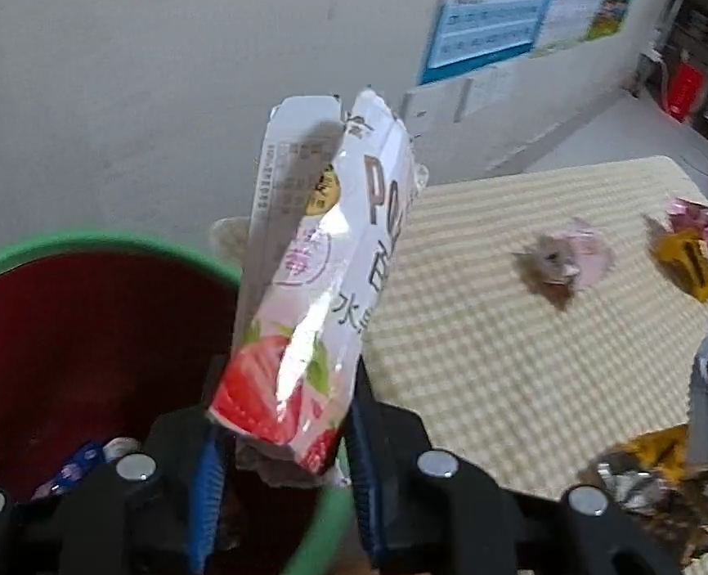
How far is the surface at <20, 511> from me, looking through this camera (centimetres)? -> Approximately 6.5 centimeters
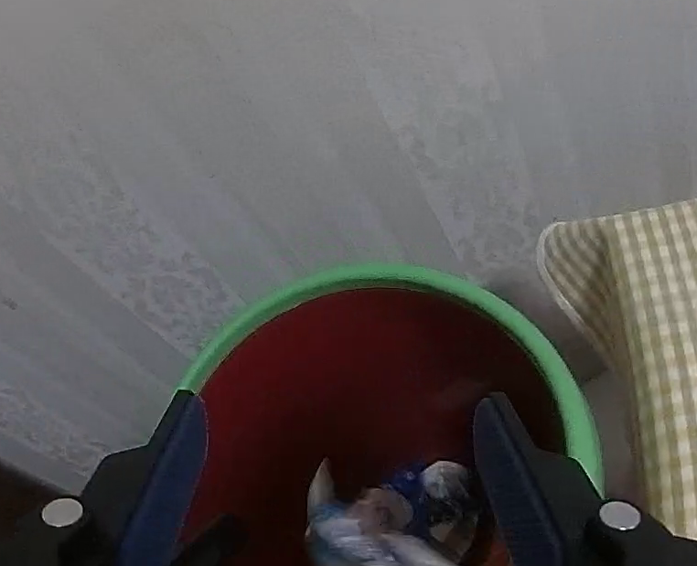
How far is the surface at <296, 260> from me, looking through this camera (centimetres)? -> Approximately 45.8 centimeters
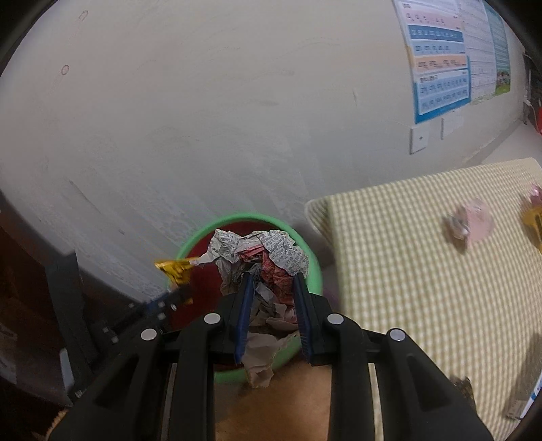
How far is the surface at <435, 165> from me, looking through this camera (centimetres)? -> Approximately 55.8 centimeters
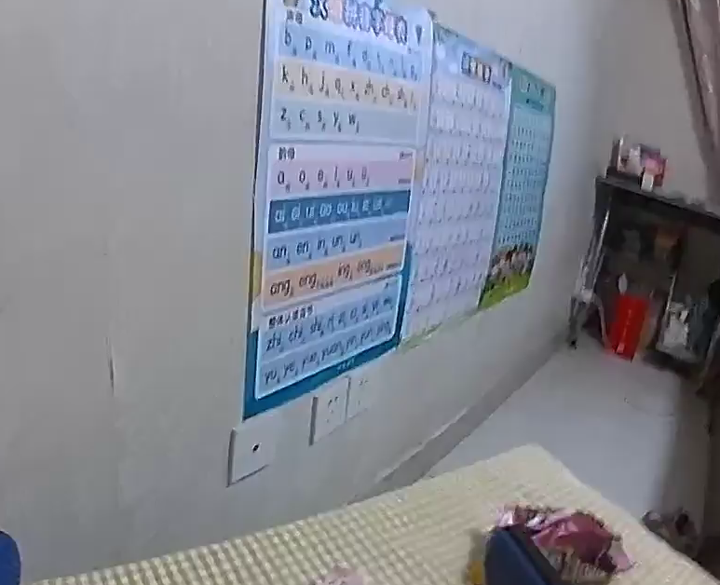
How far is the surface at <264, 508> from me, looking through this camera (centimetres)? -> Approximately 83.7 centimeters
